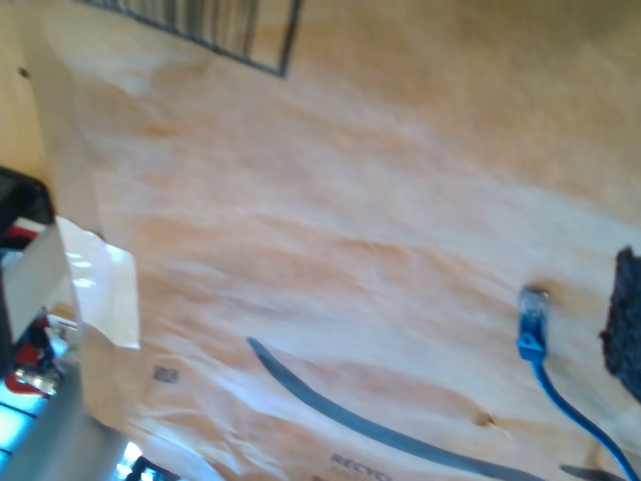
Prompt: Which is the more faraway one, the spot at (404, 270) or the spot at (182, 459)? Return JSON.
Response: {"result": "spot at (182, 459)"}

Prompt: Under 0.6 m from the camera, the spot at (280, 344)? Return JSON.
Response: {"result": true}

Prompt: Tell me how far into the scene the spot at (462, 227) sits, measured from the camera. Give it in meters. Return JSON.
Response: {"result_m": 0.290}

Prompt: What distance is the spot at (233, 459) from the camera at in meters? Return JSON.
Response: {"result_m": 0.539}

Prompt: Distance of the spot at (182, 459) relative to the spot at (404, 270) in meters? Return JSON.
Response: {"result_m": 0.356}

